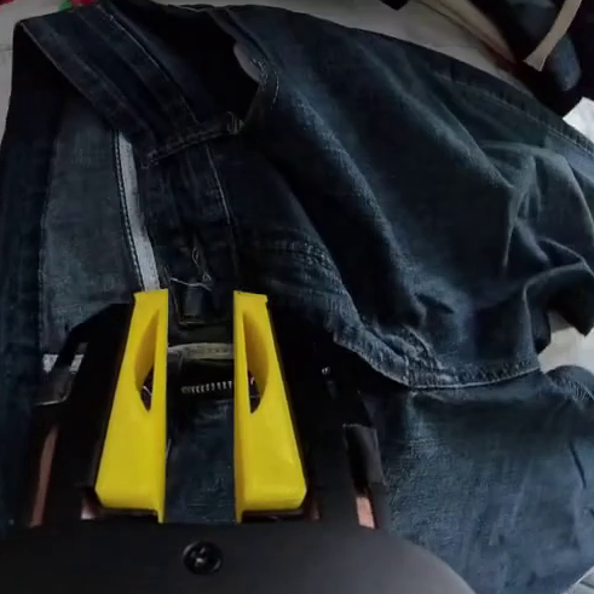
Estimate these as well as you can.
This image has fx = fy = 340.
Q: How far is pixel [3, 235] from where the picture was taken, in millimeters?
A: Around 135 mm.
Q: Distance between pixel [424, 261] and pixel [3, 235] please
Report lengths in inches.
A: Around 9.6 in.
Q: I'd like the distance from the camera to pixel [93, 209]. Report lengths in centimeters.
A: Around 15.2 cm.
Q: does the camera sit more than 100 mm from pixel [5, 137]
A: Yes.
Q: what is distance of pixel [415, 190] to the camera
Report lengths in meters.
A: Around 0.199 m.
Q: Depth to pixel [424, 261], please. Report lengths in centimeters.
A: Around 20.1 cm.
